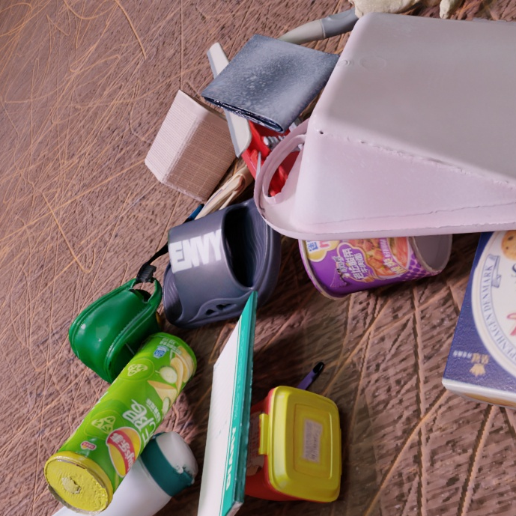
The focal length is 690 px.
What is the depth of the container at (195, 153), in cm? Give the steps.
Edges: (212, 110), (173, 189)
Physical span: about 11.7 cm
Apparent span = sqrt((212 - 173)^2 + (189 - 110)^2) = 88 px
Depth = focal length * physical span / apparent span = 690 * 11.7 / 88 = 91.7 cm
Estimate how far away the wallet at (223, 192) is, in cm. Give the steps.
Edges: (241, 161), (196, 218)
Physical span: about 8.7 cm
Apparent span = sqrt((241 - 196)^2 + (218 - 161)^2) = 73 px
Depth = focal length * physical span / apparent span = 690 * 8.7 / 73 = 82.2 cm
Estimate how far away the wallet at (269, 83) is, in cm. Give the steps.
Edges: (201, 95), (338, 55)
Physical span: about 14.4 cm
Apparent span = sqrt((338 - 201)^2 + (95 - 55)^2) = 143 px
Depth = focal length * physical span / apparent span = 690 * 14.4 / 143 = 69.5 cm
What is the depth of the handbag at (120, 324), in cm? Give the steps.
Edges: (158, 281), (82, 363)
Physical span: about 13.4 cm
Apparent span = sqrt((158 - 82)^2 + (363 - 281)^2) = 112 px
Depth = focal length * physical span / apparent span = 690 * 13.4 / 112 = 82.6 cm
